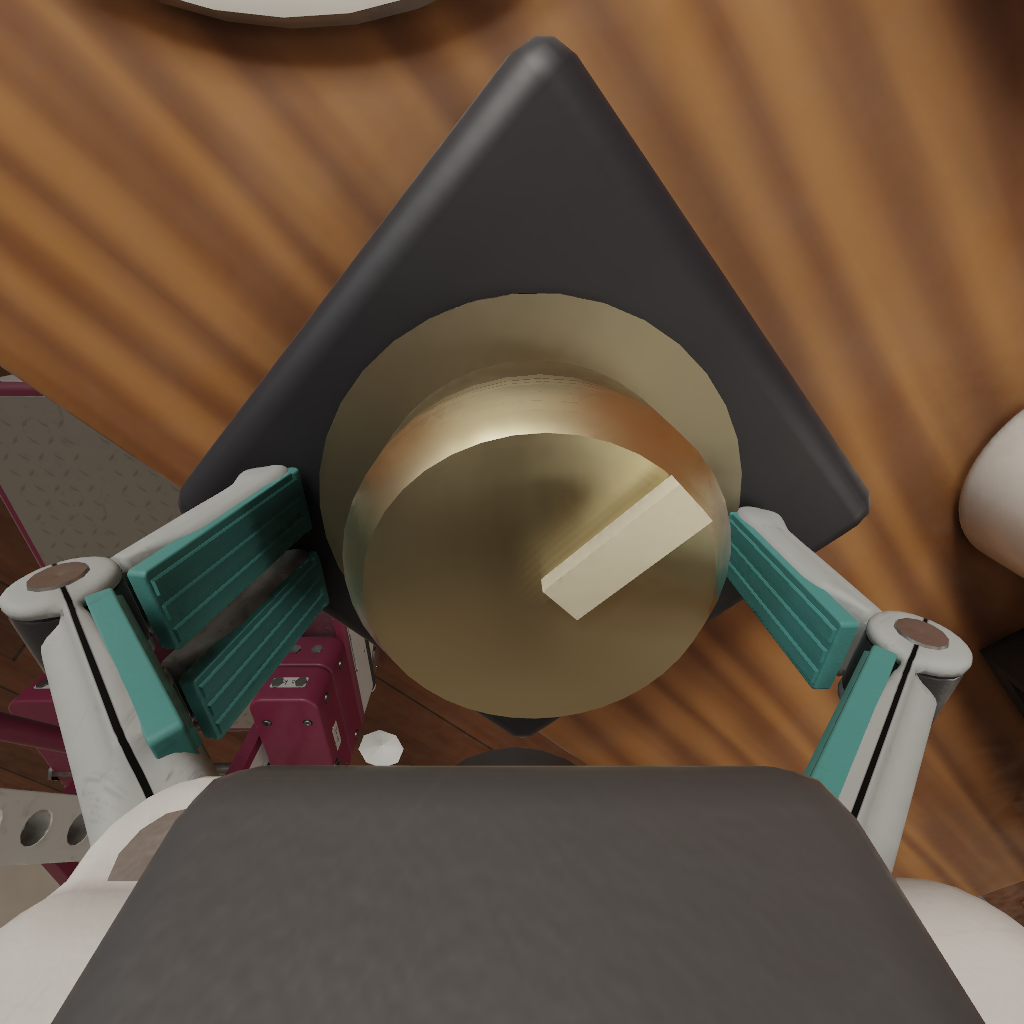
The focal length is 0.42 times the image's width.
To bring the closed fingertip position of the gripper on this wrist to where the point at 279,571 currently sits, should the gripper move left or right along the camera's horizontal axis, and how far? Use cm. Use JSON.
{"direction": "left", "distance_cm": 6.2}

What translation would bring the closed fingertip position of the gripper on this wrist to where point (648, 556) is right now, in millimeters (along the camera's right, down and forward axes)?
(25, 2, -49)

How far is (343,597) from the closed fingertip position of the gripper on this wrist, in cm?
5.6

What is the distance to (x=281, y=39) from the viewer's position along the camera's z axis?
0.12 meters

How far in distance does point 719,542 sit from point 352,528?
2.94 inches

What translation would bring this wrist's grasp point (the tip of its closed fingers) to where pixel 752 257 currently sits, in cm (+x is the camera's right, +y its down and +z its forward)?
(7.8, -8.9, 1.5)

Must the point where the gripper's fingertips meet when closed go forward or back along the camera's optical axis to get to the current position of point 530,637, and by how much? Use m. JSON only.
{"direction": "back", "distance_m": 0.035}

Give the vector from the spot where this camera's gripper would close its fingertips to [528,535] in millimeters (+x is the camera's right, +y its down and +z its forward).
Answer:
(3, -2, -46)

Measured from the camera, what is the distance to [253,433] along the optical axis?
11.7 centimetres

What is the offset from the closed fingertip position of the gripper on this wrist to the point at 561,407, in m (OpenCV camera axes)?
(0.009, -0.025, -0.051)

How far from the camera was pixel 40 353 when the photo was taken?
15.8 cm

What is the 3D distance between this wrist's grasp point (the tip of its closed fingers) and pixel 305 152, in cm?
12.7

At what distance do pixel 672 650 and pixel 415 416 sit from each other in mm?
76

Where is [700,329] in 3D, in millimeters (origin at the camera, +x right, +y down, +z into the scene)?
(44, -42, 106)

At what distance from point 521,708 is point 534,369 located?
7.9cm

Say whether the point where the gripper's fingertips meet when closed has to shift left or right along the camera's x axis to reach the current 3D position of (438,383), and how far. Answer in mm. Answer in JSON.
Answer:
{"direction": "left", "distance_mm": 17}

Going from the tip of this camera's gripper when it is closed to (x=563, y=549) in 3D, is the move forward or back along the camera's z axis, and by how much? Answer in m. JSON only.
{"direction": "back", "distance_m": 0.045}

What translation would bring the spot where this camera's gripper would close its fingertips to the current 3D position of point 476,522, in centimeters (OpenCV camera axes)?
(-0.7, -0.4, -4.7)

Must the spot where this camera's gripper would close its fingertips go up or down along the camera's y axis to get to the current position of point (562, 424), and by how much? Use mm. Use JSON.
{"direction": "up", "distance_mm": 22}

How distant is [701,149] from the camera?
135 millimetres
